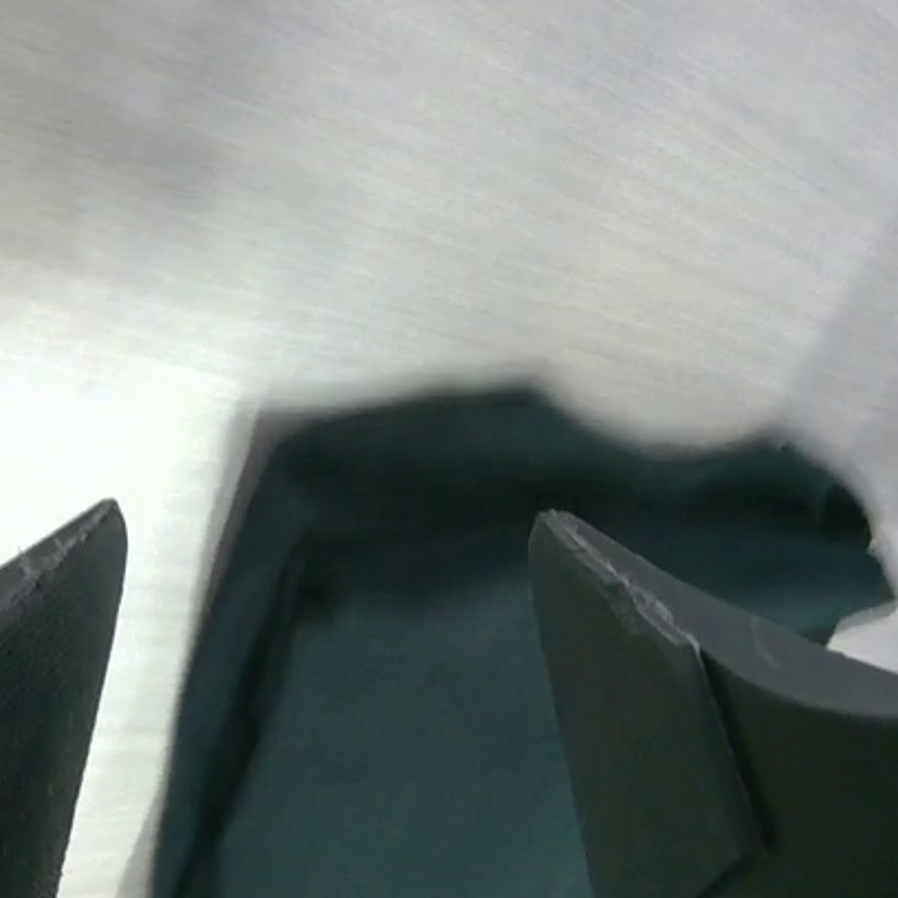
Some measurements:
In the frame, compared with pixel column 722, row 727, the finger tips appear higher.
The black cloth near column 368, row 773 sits 0.179 meters from the gripper's fingertips.
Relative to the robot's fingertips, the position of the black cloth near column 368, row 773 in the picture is lower.
